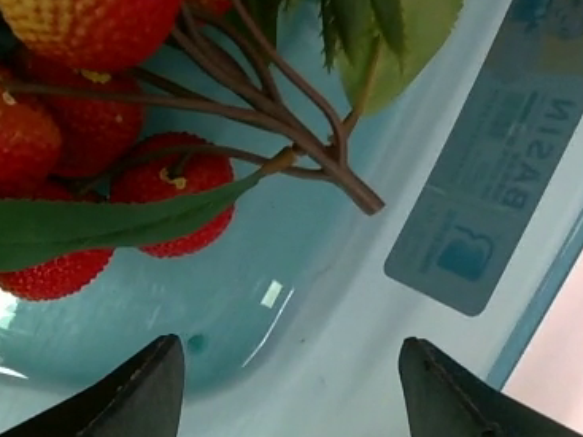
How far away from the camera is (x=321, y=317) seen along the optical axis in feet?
0.84

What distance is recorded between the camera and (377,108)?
183 mm

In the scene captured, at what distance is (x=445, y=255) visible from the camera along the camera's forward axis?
0.21 m

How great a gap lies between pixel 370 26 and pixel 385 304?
0.13 metres

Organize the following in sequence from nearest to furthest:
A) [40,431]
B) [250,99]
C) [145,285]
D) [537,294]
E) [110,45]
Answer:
[40,431] → [110,45] → [250,99] → [537,294] → [145,285]

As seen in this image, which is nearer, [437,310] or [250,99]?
[250,99]

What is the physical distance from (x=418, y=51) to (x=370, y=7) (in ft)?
0.06

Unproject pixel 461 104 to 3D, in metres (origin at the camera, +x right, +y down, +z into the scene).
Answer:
(0.065, -0.043, 0.239)

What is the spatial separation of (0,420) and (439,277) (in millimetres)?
160

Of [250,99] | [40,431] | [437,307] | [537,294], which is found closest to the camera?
[40,431]

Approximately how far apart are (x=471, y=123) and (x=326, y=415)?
0.14 metres

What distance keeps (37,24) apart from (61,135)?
0.107 feet

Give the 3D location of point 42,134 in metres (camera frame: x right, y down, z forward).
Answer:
(-0.053, -0.018, 0.136)

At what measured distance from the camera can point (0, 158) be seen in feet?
0.43

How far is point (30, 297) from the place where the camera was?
0.17m

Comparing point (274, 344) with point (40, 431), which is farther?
point (274, 344)

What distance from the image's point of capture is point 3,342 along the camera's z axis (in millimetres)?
205

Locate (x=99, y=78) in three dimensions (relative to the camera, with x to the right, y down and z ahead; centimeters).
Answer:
(-4.0, -2.9, 13.4)

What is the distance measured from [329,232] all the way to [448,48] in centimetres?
8.2

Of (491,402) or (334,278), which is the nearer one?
(491,402)

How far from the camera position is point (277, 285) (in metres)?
0.24

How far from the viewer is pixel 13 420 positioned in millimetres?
212

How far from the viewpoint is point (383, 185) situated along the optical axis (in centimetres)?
25.1
